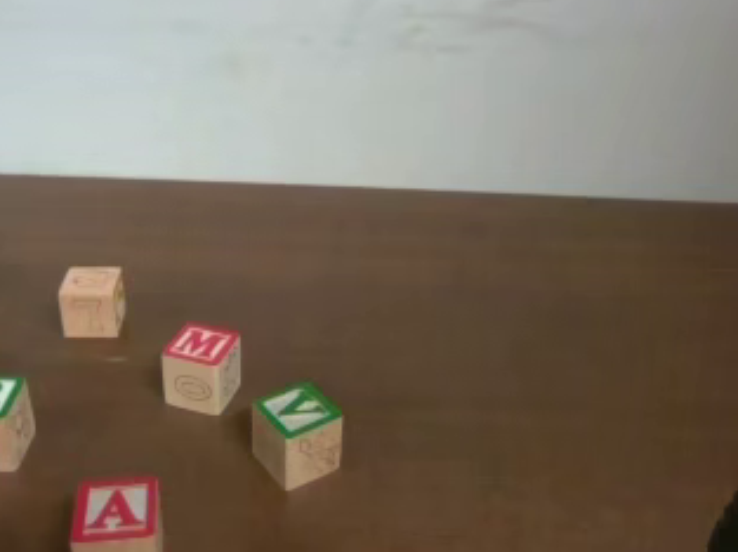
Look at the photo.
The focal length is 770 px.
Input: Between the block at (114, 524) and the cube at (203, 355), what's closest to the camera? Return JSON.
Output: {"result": "block"}
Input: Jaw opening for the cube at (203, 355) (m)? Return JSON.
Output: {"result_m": 0.037}
